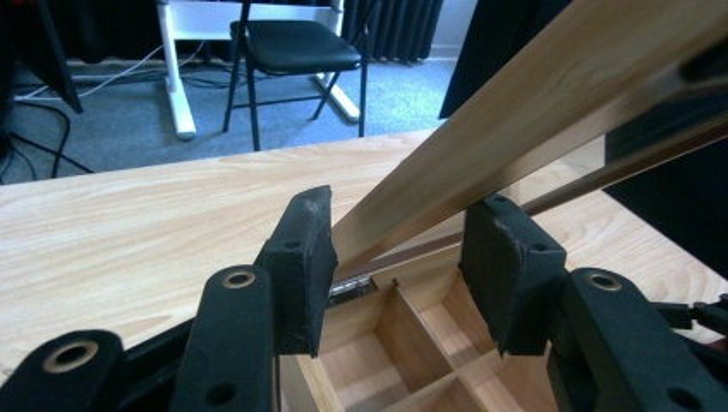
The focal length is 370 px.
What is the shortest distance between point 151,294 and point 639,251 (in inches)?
20.55

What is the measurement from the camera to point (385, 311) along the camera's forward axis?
0.268 meters

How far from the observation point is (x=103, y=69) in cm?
165.5

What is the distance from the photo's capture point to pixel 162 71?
1728 mm

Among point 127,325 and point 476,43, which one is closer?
point 127,325

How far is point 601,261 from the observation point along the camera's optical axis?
41.9cm

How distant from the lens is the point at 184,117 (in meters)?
1.451

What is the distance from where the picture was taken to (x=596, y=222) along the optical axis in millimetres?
472

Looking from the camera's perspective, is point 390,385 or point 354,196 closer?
point 390,385

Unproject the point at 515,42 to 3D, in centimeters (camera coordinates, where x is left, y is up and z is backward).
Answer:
(-53.0, 57.4, -129.4)

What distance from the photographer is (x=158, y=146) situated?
53.29 inches

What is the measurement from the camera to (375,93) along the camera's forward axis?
1986 mm

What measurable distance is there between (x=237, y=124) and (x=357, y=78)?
779 millimetres

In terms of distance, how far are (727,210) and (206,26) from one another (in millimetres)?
1772

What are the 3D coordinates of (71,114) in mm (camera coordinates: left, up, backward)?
(1119, 353, -1411)

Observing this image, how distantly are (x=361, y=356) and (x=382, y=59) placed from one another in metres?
2.302

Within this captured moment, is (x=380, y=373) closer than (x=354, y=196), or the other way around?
(x=380, y=373)
